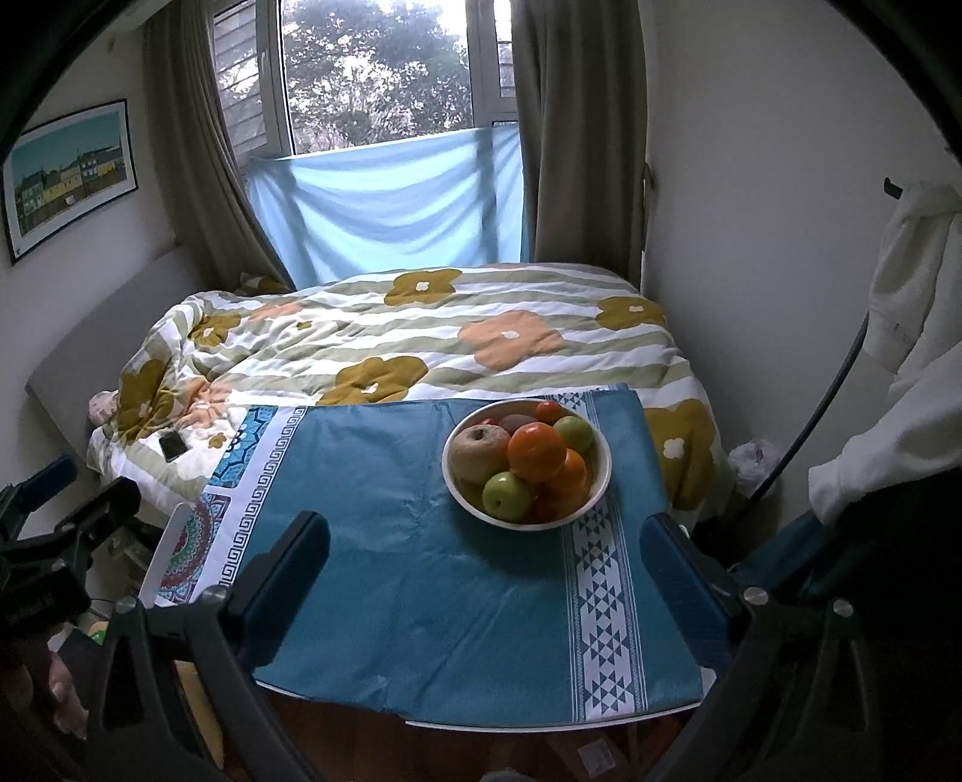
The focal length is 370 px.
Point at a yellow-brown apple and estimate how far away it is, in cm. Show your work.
Position in the image: (478, 452)
Endpoints: (478, 423), (478, 485)
Apparent size = 485 - 423 = 62 px
Real size ≈ 7.2 cm
Distance from the camera = focal length * real size / apparent size = 370 * 7.2 / 62 = 43.0 cm
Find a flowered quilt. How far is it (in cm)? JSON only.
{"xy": [421, 335], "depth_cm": 104.6}
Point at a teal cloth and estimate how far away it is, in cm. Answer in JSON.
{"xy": [421, 589], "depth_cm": 34.5}
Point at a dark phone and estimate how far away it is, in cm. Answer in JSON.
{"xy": [174, 446], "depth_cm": 78.0}
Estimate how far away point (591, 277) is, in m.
1.292
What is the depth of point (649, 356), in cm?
87.0
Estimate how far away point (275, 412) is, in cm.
57.0
